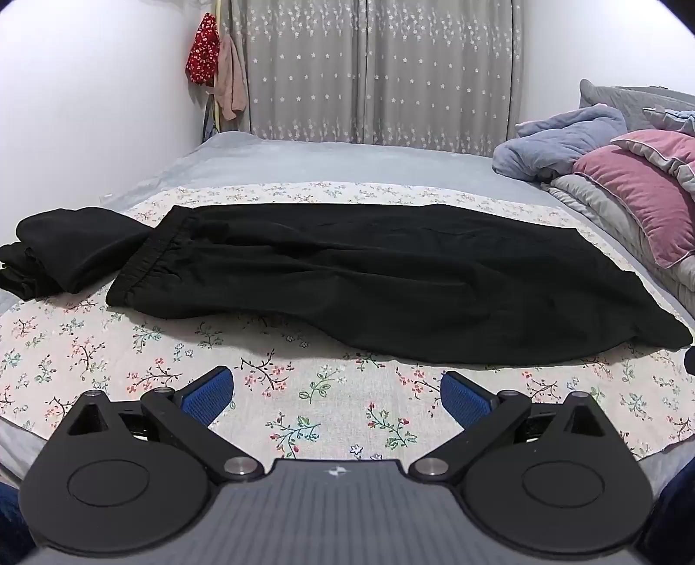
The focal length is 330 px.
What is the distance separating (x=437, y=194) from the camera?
0.729m

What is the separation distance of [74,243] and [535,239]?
2.601ft

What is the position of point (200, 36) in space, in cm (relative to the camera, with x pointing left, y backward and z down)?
(94.3, -153.9, -179.8)

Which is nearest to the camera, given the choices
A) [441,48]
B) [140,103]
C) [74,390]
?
[74,390]

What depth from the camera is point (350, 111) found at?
2024 millimetres

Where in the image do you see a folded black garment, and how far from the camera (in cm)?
[65, 251], 34.9 cm

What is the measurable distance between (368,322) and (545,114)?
2.269 m

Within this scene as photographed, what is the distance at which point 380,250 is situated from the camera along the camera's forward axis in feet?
1.467

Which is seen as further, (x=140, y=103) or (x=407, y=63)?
(x=407, y=63)

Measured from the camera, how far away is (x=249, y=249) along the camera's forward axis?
448 mm

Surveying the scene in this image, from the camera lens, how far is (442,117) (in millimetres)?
1964

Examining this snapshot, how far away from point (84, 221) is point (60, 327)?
21.9 cm

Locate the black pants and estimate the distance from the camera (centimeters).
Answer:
(348, 278), 39.7 centimeters

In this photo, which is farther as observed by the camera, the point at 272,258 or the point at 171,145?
the point at 171,145

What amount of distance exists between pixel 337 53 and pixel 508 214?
1943 mm

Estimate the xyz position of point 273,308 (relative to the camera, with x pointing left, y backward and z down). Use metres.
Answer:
(0.066, -0.330, 0.011)

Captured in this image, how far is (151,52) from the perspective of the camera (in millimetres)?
1226

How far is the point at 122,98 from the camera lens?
115.9cm

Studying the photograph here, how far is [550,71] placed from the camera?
56.94 inches

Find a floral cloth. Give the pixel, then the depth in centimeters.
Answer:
(304, 390), 27.9 centimeters
